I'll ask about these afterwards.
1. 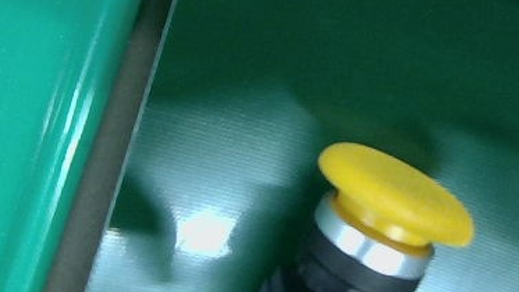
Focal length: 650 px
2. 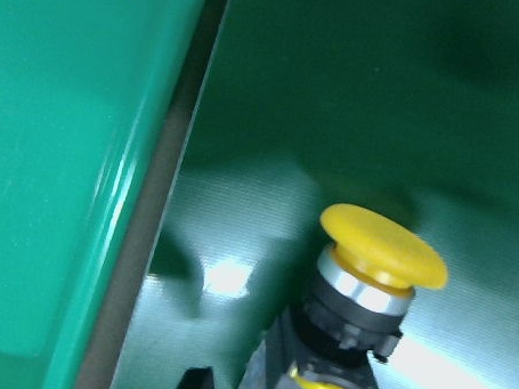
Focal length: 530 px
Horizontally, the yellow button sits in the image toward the right.
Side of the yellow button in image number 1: right.
